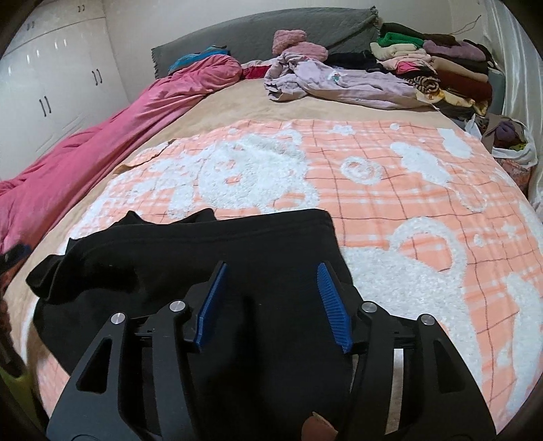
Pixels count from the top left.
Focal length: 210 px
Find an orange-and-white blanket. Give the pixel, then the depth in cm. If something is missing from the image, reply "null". (424, 190), 23.1 cm
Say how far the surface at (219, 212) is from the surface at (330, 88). In the real scene, the surface at (219, 212) and the surface at (330, 88) are separated by 57.1 cm, point to point.
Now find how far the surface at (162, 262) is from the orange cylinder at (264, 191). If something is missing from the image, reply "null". null
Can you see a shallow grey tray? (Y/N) N
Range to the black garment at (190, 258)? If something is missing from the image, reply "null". From where the picture was taken, the black garment at (190, 258) is about 16.8 cm away.
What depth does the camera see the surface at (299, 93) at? From the viewpoint of this photo, the surface at (299, 93) is 63.3 cm away.
